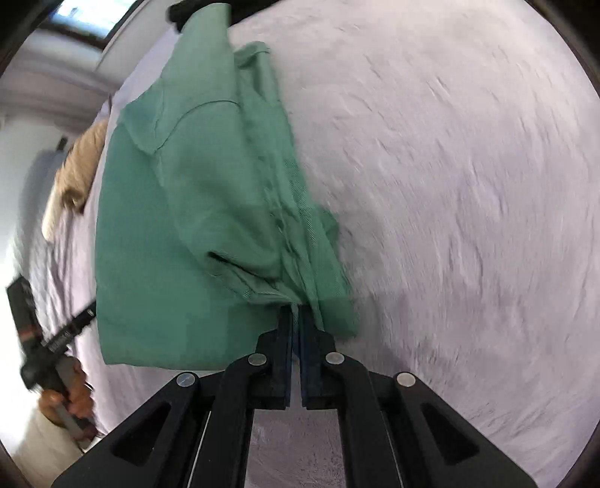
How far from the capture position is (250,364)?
0.232 feet

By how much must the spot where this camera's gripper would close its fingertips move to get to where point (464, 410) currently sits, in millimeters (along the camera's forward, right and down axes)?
(-51, 91, 47)

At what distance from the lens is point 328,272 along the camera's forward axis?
11.0 cm

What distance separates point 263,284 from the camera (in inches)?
4.52

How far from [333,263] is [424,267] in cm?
4.5

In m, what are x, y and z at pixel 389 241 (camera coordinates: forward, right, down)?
(0.108, 0.047, -0.008)

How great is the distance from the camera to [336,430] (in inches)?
3.88

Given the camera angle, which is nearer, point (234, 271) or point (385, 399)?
point (385, 399)

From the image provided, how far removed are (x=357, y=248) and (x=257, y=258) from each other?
5.1cm

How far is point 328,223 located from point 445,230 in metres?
0.061

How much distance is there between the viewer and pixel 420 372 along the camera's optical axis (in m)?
0.092

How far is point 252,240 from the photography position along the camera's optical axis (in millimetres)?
115

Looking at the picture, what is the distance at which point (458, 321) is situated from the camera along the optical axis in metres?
0.088

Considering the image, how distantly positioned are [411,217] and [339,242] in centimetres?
4.0

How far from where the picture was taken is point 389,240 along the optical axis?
0.355 feet

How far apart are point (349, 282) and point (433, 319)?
0.047m

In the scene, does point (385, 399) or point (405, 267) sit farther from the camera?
point (405, 267)

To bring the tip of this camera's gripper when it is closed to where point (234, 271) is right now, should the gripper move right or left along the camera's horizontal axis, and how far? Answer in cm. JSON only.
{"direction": "left", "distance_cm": 3.1}

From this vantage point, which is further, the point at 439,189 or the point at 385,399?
the point at 439,189

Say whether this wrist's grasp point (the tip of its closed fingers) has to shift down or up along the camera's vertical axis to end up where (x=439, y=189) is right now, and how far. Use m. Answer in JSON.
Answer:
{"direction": "up", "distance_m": 0.071}

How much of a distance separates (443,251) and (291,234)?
0.251 ft

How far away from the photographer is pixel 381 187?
113 mm

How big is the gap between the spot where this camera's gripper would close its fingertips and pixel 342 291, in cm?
3.6

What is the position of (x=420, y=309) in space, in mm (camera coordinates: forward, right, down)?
(97, 60, 25)

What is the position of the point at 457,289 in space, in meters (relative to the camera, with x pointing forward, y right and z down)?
(0.090, 0.078, 0.016)
